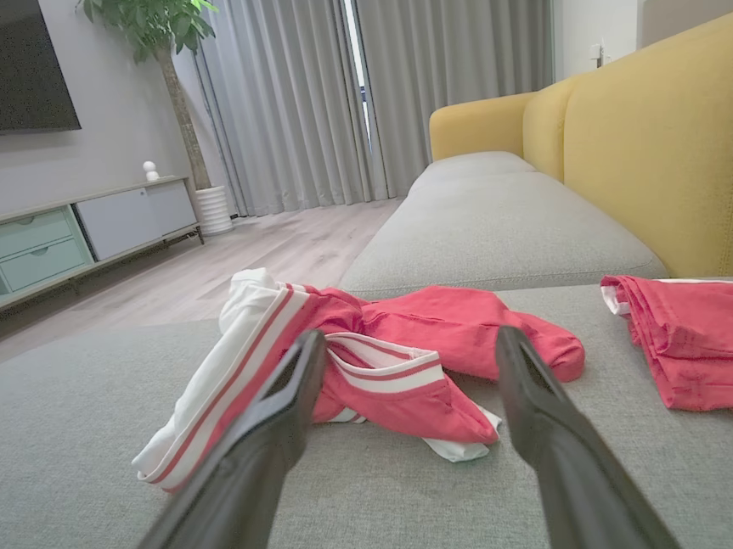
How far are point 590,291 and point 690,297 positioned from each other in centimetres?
16.3

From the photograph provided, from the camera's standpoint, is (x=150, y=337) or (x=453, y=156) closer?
(x=150, y=337)

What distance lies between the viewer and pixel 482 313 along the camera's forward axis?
12.17 inches

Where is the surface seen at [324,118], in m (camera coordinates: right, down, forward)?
(-0.348, -1.333, 3.731)

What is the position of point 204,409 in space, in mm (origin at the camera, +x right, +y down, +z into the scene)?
(-97, 81, 254)

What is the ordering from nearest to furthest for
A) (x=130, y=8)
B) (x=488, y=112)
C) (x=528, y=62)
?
1. (x=488, y=112)
2. (x=130, y=8)
3. (x=528, y=62)

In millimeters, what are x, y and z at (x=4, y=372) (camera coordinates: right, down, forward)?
(-443, 121, 530)

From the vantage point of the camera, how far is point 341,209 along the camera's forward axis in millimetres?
3674

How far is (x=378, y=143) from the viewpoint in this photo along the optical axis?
12.143 feet

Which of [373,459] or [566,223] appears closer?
[373,459]

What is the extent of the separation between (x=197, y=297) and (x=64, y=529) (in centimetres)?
179.5

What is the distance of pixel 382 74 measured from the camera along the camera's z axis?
3.52 metres

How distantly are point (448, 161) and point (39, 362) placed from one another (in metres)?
2.17

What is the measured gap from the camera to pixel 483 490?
0.22 metres

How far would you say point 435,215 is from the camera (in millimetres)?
974

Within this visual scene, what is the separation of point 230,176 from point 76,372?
3886 millimetres

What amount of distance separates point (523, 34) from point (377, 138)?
54.02 inches

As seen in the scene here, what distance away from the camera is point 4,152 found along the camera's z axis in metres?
2.27

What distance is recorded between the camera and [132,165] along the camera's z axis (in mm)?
3052

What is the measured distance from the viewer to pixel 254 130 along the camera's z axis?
3906mm

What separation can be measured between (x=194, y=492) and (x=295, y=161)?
403.1 cm

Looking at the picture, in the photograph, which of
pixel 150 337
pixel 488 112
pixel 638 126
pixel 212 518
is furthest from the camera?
pixel 488 112
